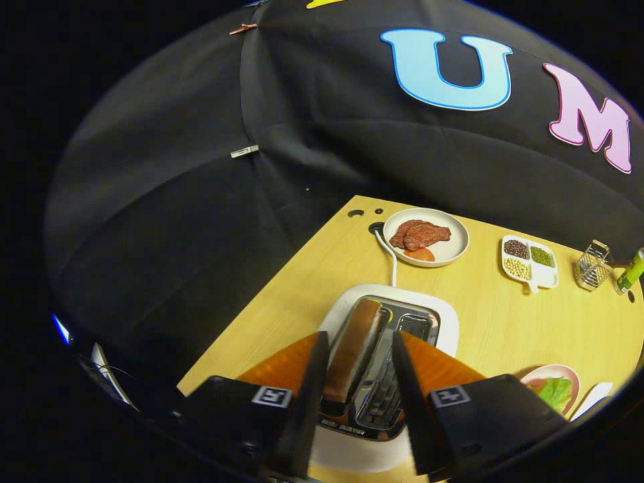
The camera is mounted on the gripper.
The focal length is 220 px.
Input: Depth to point (384, 223), please. Use mm.
Output: 540
Input: Point to the toaster, then give the depth in mm. Not visible? Then just say NOT_FOUND.
Output: (387, 333), 158 millimeters
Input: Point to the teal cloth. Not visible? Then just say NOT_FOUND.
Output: NOT_FOUND
Input: Give a pixel on the table, and its distance along the optical axis in mm. Not visible? Then just say NOT_FOUND.
Output: (520, 322), 238 millimeters
